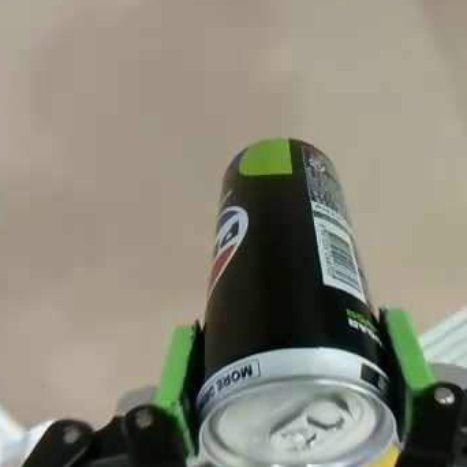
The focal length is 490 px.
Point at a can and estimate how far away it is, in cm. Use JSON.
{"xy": [292, 398], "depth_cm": 11.1}
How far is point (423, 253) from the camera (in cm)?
42.1
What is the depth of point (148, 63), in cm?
31.1
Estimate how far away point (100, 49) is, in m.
0.30
